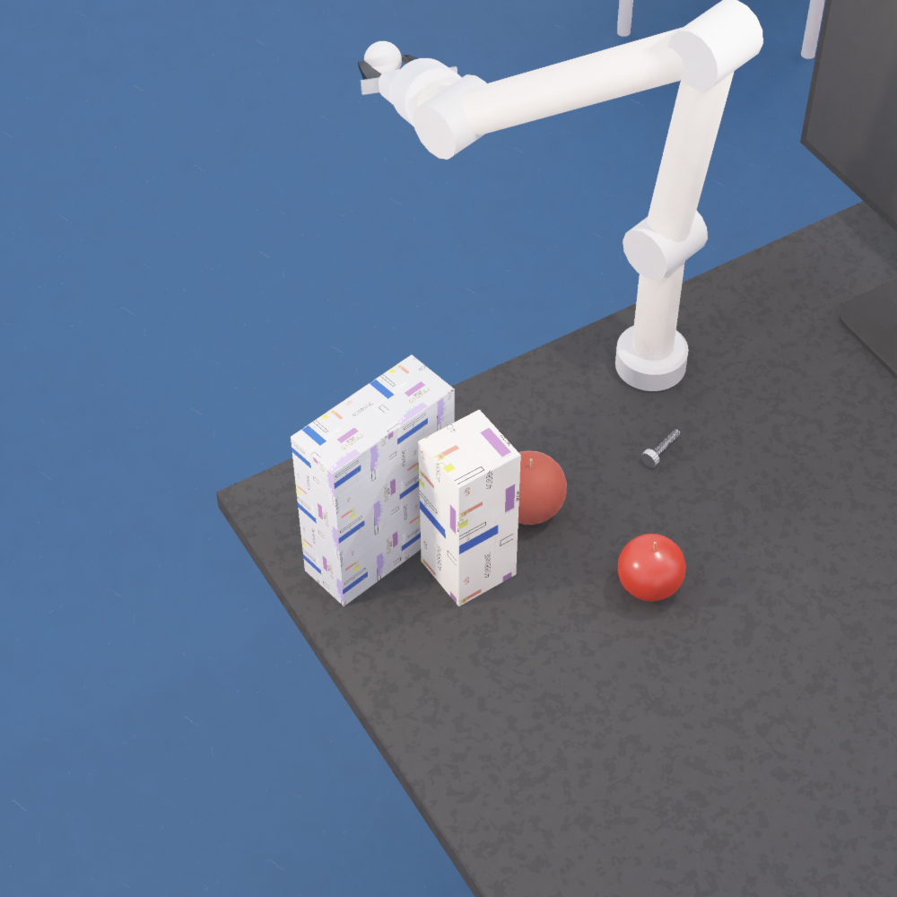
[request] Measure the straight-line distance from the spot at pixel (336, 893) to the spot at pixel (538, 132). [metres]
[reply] 1.66 metres
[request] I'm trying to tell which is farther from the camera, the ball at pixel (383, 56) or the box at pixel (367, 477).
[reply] the ball
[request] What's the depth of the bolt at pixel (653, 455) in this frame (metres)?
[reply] 2.00 metres
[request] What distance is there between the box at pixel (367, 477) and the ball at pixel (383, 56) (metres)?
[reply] 0.58 metres
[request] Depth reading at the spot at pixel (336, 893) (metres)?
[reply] 2.67 metres
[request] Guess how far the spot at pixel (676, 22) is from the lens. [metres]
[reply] 3.92 metres
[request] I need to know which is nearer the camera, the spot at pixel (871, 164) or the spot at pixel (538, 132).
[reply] the spot at pixel (871, 164)
